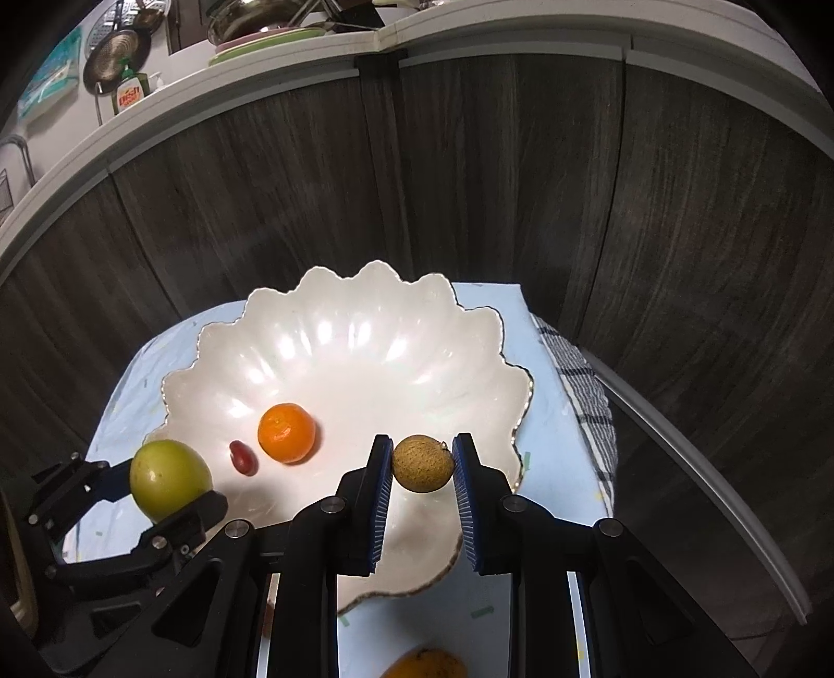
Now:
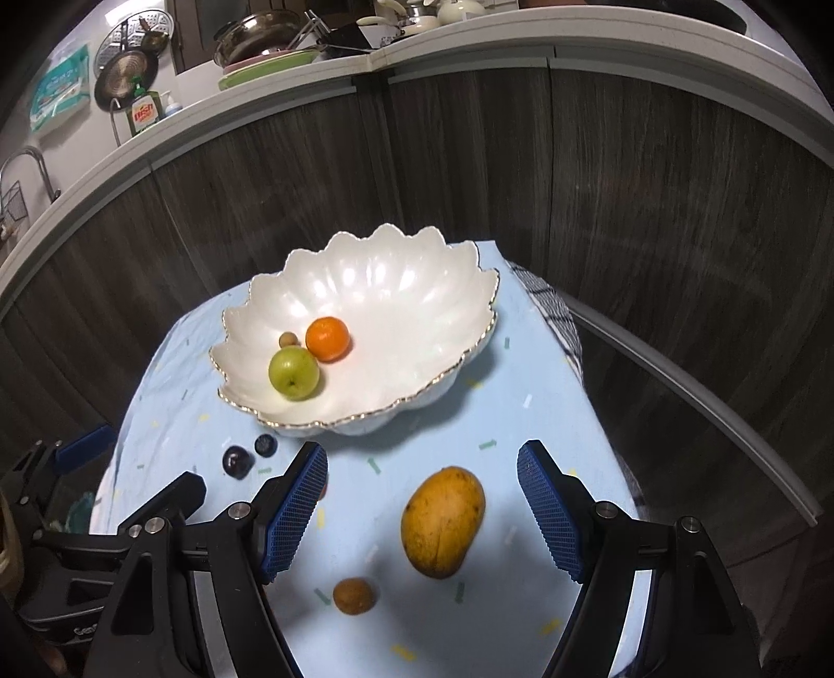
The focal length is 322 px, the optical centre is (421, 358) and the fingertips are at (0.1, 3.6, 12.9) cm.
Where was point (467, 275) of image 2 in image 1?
[482, 356]
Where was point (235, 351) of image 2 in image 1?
[178, 434]
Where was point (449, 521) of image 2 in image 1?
out of view
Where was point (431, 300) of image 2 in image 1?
[429, 379]
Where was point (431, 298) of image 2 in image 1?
[430, 375]
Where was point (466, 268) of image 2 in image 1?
[482, 345]
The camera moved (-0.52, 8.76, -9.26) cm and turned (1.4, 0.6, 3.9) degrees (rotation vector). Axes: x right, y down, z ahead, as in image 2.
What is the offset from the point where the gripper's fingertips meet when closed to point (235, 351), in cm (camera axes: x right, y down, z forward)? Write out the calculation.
In image 1: (178, 434)
Lens distortion: too large to triangulate
Estimated depth ≈ 28.9 cm
Right of the camera ≈ -18.9 cm
Down from the camera ≈ -0.7 cm
From the fingertips = (right, down, depth) - fingertips = (-18.9, -0.7, 28.9) - (0.1, 3.6, 12.9) = (-19.0, -4.3, 16.0) cm
If I closed now, would that point be between the fingertips? no
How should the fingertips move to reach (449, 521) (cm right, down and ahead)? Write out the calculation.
In image 1: out of view, so can't triangulate
Estimated depth ≈ 17.4 cm
Right of the camera ≈ 1.7 cm
Down from the camera ≈ 9.7 cm
From the fingertips = (right, down, depth) - fingertips = (1.7, 9.7, 17.4) - (0.1, 3.6, 12.9) = (1.6, 6.1, 4.5) cm
If I closed now, would that point be between the fingertips? no
